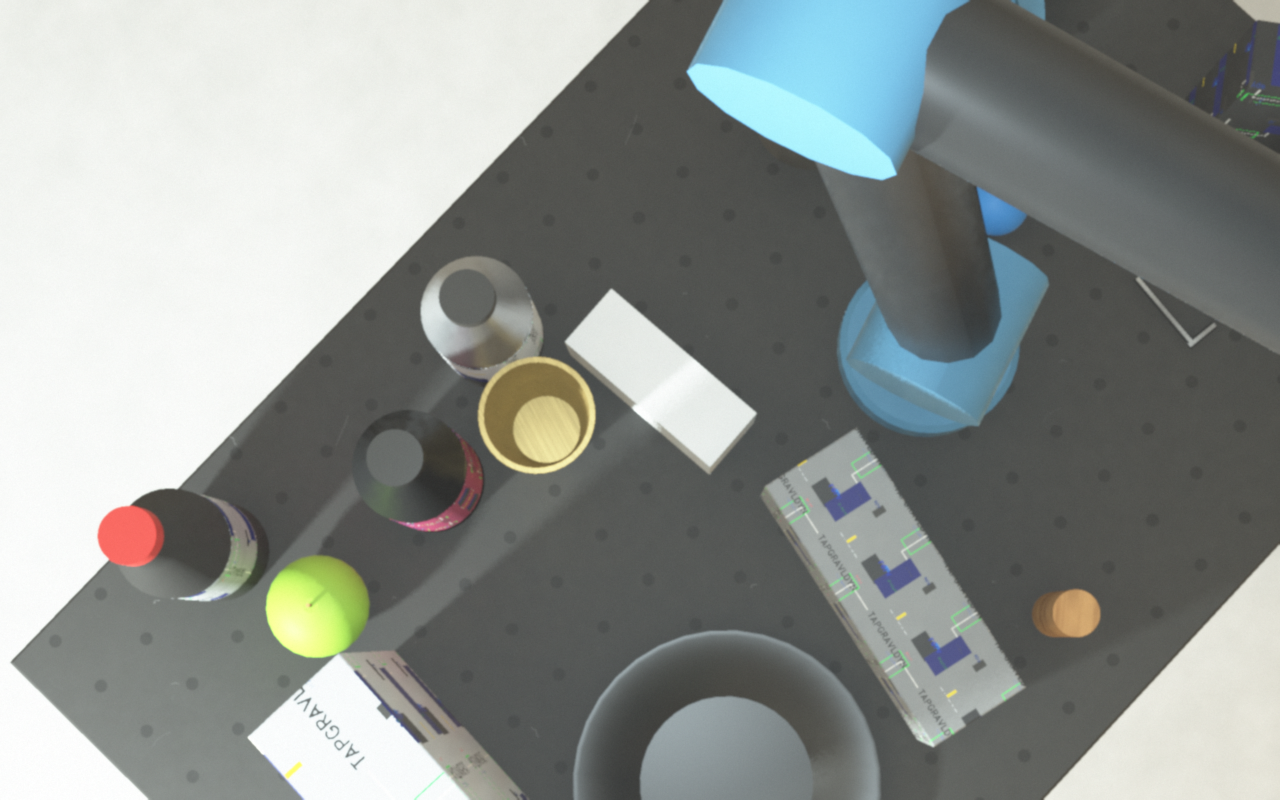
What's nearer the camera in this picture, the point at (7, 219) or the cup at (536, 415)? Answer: The cup at (536, 415)
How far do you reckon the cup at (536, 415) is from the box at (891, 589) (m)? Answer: About 0.25 m
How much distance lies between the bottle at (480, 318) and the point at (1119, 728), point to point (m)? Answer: About 1.05 m
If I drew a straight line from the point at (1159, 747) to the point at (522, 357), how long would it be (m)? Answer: About 0.98 m
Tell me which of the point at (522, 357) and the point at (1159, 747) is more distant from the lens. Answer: The point at (1159, 747)
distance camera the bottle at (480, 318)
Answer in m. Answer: About 1.22 m
